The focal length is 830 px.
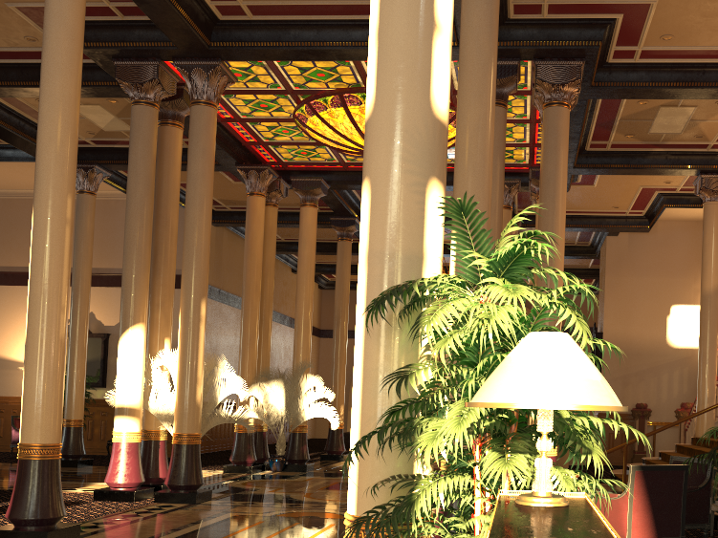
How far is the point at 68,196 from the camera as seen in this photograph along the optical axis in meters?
8.37

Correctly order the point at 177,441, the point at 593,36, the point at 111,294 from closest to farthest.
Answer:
1. the point at 593,36
2. the point at 177,441
3. the point at 111,294

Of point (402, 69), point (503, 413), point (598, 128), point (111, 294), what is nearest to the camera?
point (503, 413)

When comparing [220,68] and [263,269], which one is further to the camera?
[263,269]

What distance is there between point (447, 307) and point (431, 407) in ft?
2.26

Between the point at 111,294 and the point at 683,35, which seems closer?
the point at 683,35

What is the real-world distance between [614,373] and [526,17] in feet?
40.4

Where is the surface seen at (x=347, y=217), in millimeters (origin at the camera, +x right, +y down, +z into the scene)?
(-247, -1210, 20588)

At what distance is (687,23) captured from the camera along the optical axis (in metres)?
10.4

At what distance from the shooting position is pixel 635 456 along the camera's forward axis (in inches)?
773

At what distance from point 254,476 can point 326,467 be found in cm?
269

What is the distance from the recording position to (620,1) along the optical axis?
9975 millimetres

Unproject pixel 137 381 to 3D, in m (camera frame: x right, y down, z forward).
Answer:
(-2.93, 1.54, 11.54)

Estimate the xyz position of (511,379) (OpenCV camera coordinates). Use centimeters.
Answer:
(37, 27, 199)

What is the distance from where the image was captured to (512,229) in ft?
10.0

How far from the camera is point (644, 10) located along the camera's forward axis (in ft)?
33.4

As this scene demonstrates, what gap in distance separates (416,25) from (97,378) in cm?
1854

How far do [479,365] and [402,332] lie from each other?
70 centimetres

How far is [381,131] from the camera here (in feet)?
11.4

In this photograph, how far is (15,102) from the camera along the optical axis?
49.6 feet

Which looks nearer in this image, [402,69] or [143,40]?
[402,69]

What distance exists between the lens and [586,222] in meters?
20.3

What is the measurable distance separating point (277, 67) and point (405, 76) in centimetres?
958
